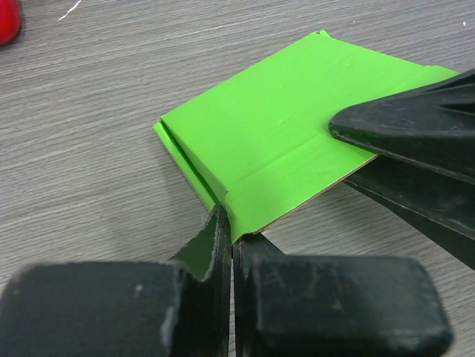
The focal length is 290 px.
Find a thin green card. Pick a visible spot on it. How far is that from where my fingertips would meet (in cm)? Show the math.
Where the fingertips would meet: pixel (231, 216), depth ≈ 14.9 cm
Thin green card: pixel (251, 143), depth ≈ 13.3 cm
Forward = object depth - fingertip depth = 13.3 - 14.9 = -1.6 cm
Right of the fingertips ≈ 0.9 cm
Down from the fingertips ≈ -3.5 cm
Straight-line distance = √(forward² + right² + down²) = √((-1.6)² + 0.9² + (-3.5)²) = 4.0 cm
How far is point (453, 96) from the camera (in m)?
0.10
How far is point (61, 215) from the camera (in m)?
0.17
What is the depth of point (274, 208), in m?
0.11
